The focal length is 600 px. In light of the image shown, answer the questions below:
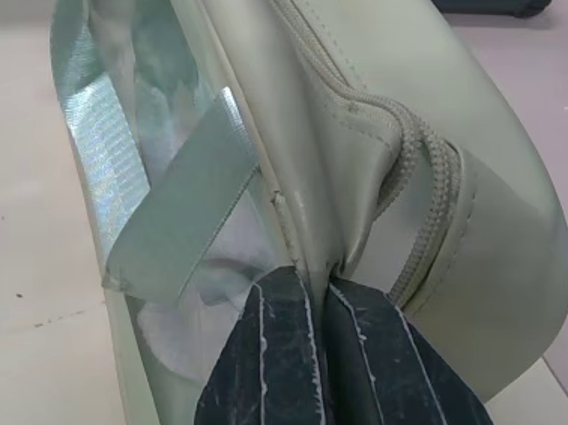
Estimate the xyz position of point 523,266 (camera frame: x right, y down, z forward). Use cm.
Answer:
(4.6, 1.0, 11.4)

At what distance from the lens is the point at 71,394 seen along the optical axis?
8.65 inches

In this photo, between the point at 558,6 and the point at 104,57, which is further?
the point at 558,6

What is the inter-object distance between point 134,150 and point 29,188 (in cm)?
10.4

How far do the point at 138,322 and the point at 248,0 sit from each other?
0.149 metres

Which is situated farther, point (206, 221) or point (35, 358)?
point (35, 358)

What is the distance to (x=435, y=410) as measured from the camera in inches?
2.53

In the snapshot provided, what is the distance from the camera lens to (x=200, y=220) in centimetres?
12.4

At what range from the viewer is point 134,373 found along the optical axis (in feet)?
0.733

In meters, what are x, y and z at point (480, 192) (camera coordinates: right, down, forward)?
(0.035, -0.003, 0.108)

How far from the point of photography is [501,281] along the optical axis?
0.372ft

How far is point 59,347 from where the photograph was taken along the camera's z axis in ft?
0.754

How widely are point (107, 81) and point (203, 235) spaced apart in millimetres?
109

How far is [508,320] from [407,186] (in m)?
0.038

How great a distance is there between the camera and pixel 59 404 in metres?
0.216

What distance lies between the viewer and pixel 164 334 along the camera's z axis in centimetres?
21.6

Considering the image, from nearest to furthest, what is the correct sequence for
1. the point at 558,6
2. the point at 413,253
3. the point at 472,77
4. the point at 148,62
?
the point at 413,253 → the point at 472,77 → the point at 148,62 → the point at 558,6

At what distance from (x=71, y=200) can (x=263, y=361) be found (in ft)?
0.759

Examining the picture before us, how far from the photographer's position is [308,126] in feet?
0.348

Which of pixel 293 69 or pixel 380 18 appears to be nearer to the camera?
pixel 293 69

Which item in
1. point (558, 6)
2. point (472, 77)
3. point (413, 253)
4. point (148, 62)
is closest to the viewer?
point (413, 253)

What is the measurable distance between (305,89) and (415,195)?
29 mm

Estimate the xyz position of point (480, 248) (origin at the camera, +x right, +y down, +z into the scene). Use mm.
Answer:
(36, 7, 109)
